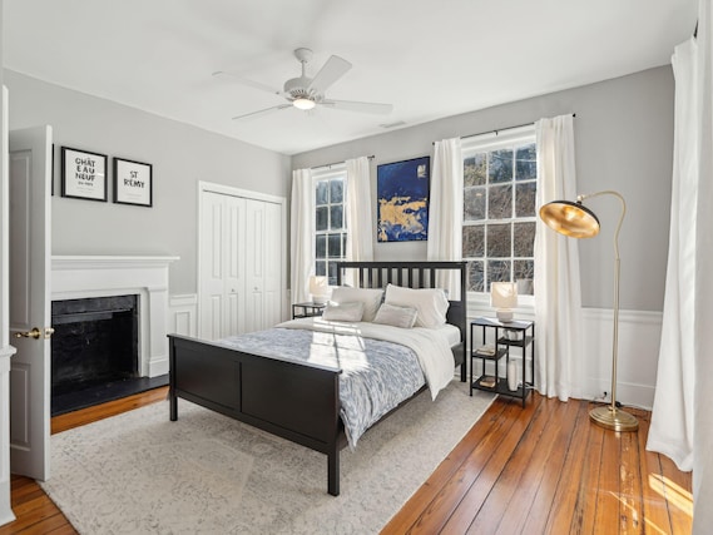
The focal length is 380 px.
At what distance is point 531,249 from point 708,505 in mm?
3129

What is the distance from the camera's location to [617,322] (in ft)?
9.81

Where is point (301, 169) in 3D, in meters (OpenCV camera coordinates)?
(-0.80, -1.43, 5.61)

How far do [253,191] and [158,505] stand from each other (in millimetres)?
4044

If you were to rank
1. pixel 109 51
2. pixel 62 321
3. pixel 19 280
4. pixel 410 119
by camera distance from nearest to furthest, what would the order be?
1. pixel 19 280
2. pixel 109 51
3. pixel 62 321
4. pixel 410 119

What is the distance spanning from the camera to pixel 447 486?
7.09 ft

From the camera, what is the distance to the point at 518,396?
3.36 meters

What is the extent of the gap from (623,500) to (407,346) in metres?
1.57

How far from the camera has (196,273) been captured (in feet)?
15.2

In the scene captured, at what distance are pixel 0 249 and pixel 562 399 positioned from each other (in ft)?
13.5

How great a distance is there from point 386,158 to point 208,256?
2.53 m

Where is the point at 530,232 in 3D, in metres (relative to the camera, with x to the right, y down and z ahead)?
(1.77, -0.36, 3.86)

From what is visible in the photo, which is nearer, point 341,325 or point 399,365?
point 399,365

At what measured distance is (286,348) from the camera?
297cm

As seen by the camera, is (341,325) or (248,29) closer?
(248,29)

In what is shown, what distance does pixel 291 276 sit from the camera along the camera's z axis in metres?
5.82

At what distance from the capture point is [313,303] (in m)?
5.02

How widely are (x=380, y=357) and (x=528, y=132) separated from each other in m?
2.73

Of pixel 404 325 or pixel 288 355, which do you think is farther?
pixel 404 325

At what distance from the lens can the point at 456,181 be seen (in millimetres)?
4163

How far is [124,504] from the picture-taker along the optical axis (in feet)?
6.66

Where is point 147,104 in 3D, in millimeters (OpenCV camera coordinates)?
(-2158, -1683, 3981)

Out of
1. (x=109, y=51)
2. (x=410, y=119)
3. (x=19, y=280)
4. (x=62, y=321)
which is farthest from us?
(x=410, y=119)
